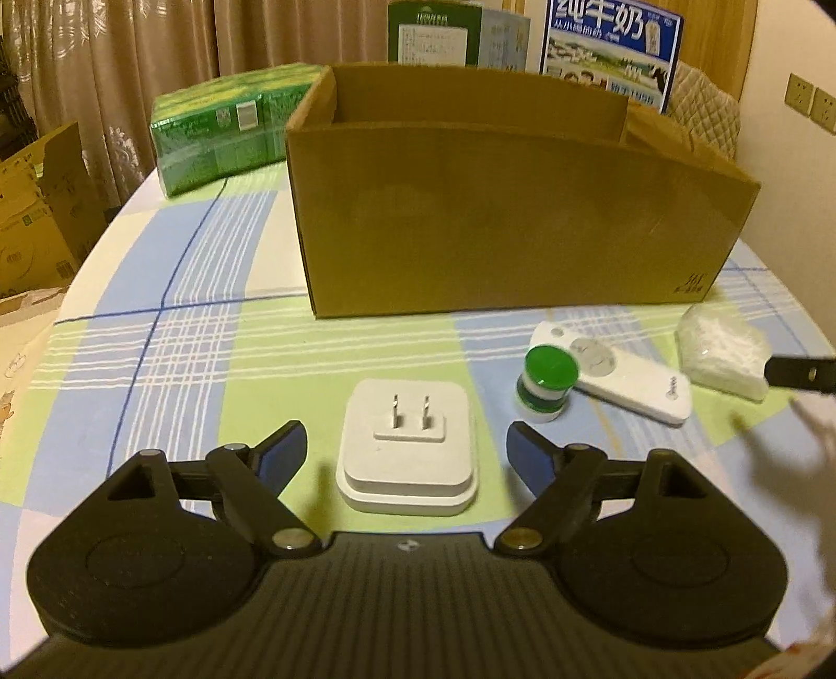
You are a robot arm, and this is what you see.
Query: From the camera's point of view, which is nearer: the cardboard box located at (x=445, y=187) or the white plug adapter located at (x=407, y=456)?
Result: The white plug adapter
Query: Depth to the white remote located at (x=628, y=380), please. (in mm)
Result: 207 millimeters
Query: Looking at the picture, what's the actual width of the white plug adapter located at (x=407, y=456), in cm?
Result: 5.8 centimeters
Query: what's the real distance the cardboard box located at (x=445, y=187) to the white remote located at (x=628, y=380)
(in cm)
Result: 15.4 centimeters
